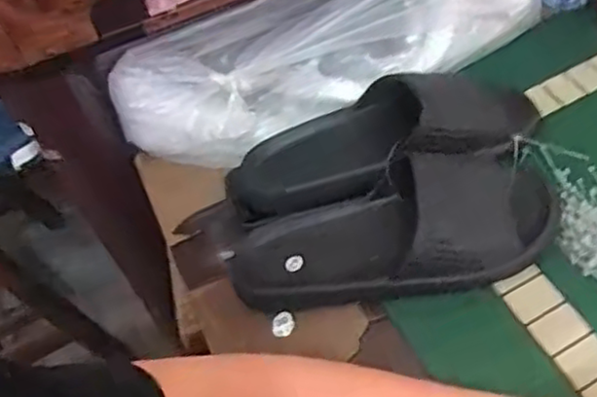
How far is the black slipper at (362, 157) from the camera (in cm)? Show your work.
Edge pixels: (228, 197), (523, 95)
Physical size across the view ~ 27.5 cm
Apparent size = sqrt((523 - 228)**2 + (197 - 95)**2) = 312 px
Focal length ~ 700 px
Depth = focal length * physical size / apparent size = 700 * 27.5 / 312 = 61.7 cm
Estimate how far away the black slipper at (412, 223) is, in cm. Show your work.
Edge pixels: (228, 252), (557, 206)
Physical size across the view ~ 26.0 cm
Apparent size = sqrt((557 - 228)**2 + (252 - 206)**2) = 332 px
Depth = focal length * physical size / apparent size = 700 * 26.0 / 332 = 54.8 cm
